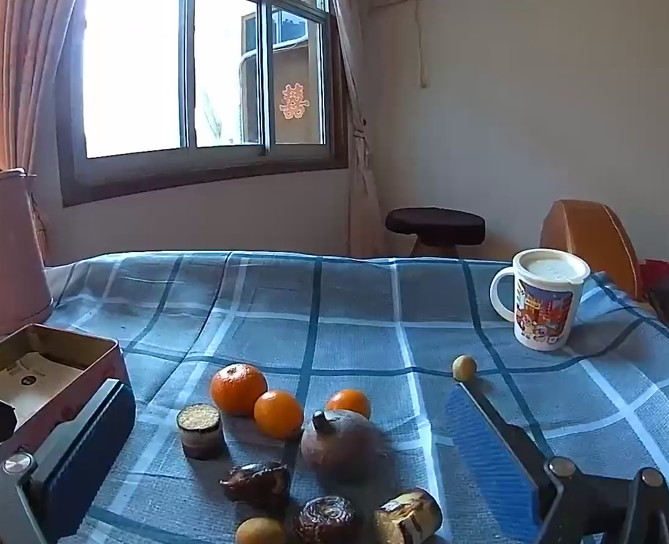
(1) Which is nearer to us in this shot, pixel (217,61) or pixel (457,124)?
Solution: pixel (217,61)
(2) Depth estimate for pixel (384,174), please.
Solution: 266 centimeters
(3) Compared with pixel (179,56), is pixel (355,513) closer to the camera?
Solution: yep
(4) Does the camera see pixel (189,501) from a shorter distance than pixel (241,396)?
Solution: yep
